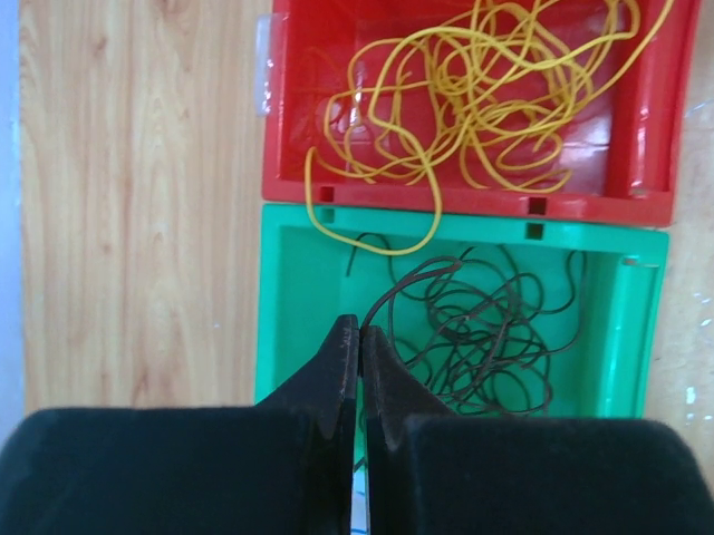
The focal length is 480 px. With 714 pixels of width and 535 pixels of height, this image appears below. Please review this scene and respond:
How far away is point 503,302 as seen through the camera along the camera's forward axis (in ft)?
0.85

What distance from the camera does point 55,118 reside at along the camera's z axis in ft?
1.25

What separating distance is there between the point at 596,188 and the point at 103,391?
0.38m

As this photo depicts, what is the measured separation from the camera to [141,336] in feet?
1.21

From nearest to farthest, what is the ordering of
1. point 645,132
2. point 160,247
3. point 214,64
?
1. point 645,132
2. point 214,64
3. point 160,247

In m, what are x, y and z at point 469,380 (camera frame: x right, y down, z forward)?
(0.062, 0.063, 0.264)

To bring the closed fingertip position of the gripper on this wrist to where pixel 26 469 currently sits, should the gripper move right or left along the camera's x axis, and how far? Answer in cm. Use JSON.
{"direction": "left", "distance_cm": 2.4}

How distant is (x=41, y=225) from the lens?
396mm

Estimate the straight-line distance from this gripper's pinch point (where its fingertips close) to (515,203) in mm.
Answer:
83

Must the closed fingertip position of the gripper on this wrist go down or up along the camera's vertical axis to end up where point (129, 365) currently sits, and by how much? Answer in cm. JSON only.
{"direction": "down", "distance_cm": 5.6}

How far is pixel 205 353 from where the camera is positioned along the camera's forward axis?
34.8cm

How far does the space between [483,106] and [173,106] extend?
216mm

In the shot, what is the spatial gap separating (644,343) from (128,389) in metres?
0.35

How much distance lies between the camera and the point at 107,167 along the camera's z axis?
36.5 cm

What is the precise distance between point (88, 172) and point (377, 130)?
0.24m

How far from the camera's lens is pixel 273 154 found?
8.79 inches

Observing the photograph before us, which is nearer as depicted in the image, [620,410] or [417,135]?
[620,410]

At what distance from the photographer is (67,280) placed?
1.285 feet

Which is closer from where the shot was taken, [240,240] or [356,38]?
[356,38]

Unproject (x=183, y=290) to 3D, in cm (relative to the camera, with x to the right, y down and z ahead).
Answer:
(-12.5, 1.7, 35.0)

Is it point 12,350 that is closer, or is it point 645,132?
point 645,132

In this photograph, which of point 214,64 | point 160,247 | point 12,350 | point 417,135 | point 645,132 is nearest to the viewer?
point 645,132

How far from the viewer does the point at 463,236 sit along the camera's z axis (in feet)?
0.64

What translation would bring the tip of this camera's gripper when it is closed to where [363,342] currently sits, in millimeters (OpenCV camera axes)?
(0, -1, -27)

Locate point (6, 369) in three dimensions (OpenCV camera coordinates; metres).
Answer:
(-0.298, 0.087, 0.409)

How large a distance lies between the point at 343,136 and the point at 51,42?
272mm

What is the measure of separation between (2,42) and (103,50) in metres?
0.09
